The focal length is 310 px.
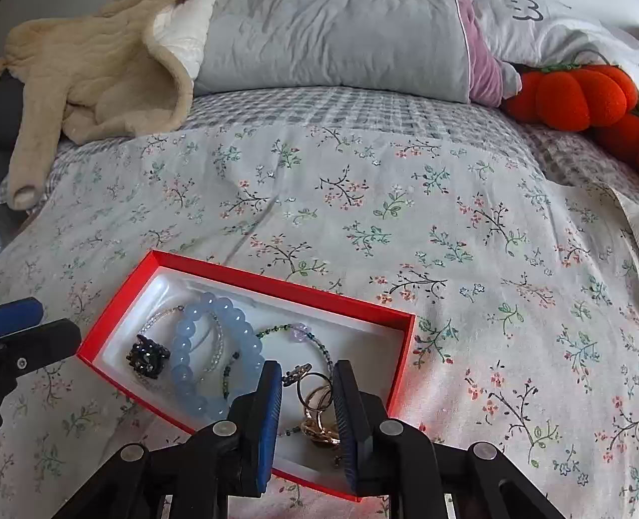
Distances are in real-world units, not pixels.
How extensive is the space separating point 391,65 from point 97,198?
57.0 centimetres

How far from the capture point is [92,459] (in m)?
0.140

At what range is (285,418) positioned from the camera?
13.3cm

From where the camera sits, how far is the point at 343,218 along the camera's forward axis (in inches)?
12.22

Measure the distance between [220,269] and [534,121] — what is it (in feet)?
2.208

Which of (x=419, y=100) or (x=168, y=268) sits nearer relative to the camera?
(x=168, y=268)

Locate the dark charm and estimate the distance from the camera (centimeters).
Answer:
(147, 356), 14.6 centimeters

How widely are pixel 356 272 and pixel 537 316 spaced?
0.494 feet

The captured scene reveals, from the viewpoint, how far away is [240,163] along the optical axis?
36.0 cm

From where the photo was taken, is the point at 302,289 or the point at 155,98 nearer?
the point at 302,289

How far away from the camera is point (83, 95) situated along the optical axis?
2.045 feet

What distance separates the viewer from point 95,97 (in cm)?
63.6

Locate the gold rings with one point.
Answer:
[319,413]

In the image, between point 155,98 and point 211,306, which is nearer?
point 211,306

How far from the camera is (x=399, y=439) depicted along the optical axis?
68mm

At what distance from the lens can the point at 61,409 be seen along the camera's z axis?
0.162 m

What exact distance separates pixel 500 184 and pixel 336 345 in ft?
0.885

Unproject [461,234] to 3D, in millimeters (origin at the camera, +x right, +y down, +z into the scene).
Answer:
(140, -27, 281)

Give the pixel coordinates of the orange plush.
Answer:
(577, 97)

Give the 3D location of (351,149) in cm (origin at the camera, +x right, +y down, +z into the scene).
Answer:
(3.8, -12.8, 34.1)
